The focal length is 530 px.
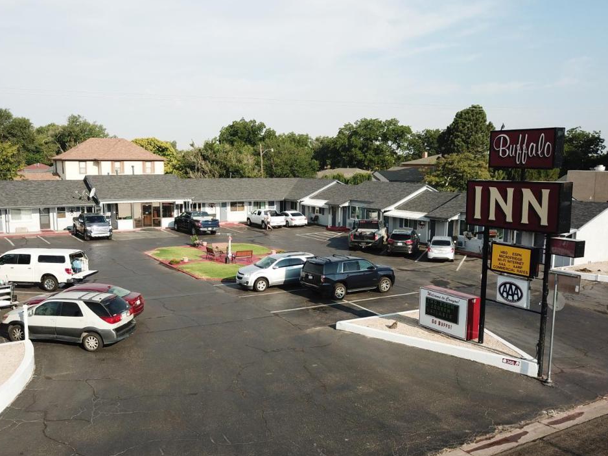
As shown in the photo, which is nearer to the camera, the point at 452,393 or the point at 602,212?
the point at 452,393

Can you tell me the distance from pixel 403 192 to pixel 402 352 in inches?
1112

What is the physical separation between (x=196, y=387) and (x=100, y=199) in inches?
1414

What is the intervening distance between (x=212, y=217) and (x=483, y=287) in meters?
32.4

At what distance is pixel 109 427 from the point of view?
1134cm

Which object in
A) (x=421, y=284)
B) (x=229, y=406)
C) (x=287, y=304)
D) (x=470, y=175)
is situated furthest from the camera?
(x=470, y=175)

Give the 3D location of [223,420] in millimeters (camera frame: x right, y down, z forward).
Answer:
(-1815, 4340, 11727)

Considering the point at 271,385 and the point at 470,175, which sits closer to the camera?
the point at 271,385

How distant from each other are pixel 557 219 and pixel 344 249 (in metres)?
22.5

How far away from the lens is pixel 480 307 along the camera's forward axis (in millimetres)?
16985

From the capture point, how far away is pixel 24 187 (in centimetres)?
4586

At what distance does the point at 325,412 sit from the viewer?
12.2 meters

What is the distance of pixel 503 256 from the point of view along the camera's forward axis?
1671cm

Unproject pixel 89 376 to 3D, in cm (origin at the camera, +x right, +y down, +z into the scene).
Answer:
(-590, 410, 1424)

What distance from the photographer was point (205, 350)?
16.3 m

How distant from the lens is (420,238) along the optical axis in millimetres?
39595

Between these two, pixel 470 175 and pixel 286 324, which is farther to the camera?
pixel 470 175

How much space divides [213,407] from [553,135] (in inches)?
454

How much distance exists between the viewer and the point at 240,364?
15.1m

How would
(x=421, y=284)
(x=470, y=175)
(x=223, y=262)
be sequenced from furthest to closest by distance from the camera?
(x=470, y=175), (x=223, y=262), (x=421, y=284)

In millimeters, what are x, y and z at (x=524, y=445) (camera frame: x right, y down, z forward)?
(4527, 4486, 10979)

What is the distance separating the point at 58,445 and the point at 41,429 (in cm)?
102

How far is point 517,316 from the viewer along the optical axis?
20980mm
